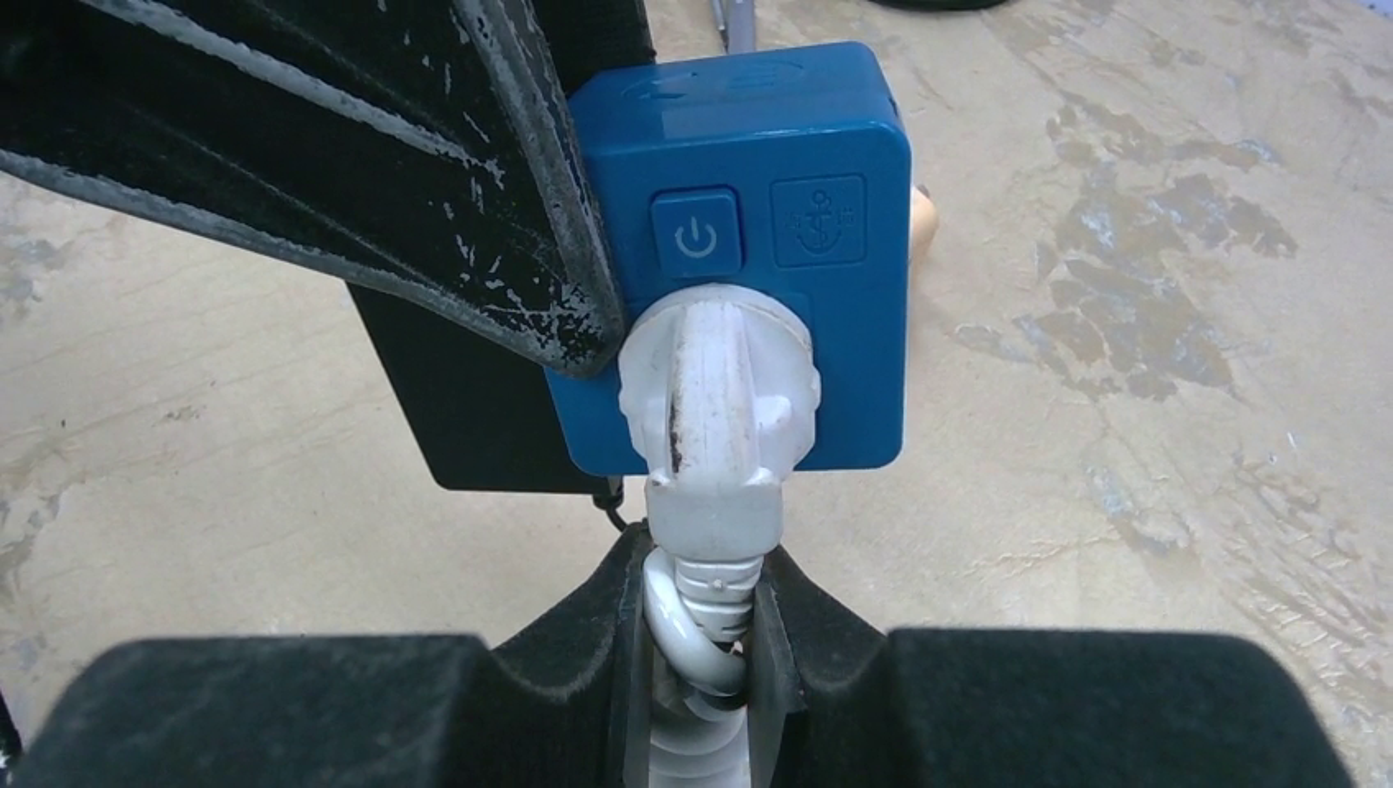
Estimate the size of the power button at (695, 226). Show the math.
Actual size ≈ 1.2 cm
Edges: (692, 190), (701, 277)
Size in pixels = √((701 - 692)² + (277 - 190)²) = 87 px
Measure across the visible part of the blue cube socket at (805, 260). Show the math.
Actual size ≈ 4.1 cm
Edges: (622, 283), (907, 248)
Size in pixels = √((907 - 622)² + (283 - 248)²) = 287 px
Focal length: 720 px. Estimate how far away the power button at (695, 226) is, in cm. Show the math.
Depth = focal length × actual size / size in pixels = 720 × 1.2 / 87 = 9.9 cm
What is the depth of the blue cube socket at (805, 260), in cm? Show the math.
Depth = focal length × actual size / size in pixels = 720 × 4.1 / 287 = 10.3 cm
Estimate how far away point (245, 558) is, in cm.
26.8
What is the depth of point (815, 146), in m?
0.094
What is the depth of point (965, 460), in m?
0.283
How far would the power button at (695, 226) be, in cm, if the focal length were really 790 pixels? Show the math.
Depth = focal length × actual size / size in pixels = 790 × 1.2 / 87 = 10.9 cm
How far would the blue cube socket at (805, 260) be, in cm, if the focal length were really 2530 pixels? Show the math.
Depth = focal length × actual size / size in pixels = 2530 × 4.1 / 287 = 36.1 cm
